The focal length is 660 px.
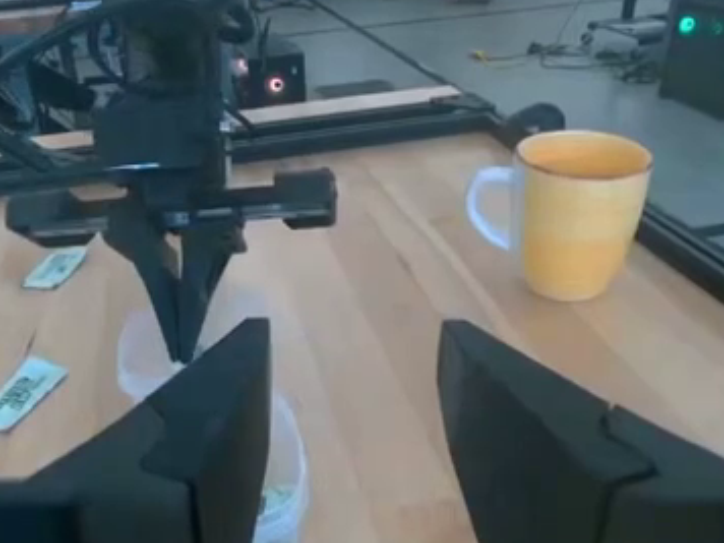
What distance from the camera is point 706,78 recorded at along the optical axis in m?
3.81

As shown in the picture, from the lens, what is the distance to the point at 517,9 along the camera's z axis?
201.05 inches

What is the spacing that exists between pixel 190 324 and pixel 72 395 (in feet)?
0.39

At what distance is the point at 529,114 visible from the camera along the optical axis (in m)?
0.77

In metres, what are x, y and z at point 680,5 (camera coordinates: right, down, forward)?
(1.784, -1.509, 3.818)

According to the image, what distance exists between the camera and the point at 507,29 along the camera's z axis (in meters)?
4.87

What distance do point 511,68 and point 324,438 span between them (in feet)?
14.96

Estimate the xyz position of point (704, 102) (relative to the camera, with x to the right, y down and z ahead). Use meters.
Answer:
(1.925, -0.960, 3.861)

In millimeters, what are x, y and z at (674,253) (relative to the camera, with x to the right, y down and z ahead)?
(245, -15, 542)

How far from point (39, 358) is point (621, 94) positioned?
4.35 meters

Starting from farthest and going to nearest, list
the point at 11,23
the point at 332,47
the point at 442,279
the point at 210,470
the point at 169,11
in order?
1. the point at 332,47
2. the point at 11,23
3. the point at 442,279
4. the point at 169,11
5. the point at 210,470

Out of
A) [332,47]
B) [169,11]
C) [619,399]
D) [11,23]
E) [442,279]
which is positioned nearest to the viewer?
[169,11]

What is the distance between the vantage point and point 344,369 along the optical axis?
1.435 feet

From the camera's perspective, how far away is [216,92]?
33.4 centimetres

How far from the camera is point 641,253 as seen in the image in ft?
1.85

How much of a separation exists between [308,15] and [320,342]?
16.487 feet

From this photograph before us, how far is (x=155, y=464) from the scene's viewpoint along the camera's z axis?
0.06 metres

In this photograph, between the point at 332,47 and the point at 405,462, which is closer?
the point at 405,462

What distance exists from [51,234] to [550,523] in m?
0.35

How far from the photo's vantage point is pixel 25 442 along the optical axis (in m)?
0.38

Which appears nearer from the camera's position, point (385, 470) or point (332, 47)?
point (385, 470)

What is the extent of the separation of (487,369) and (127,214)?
0.998ft

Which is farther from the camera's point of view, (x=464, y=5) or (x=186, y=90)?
(x=464, y=5)
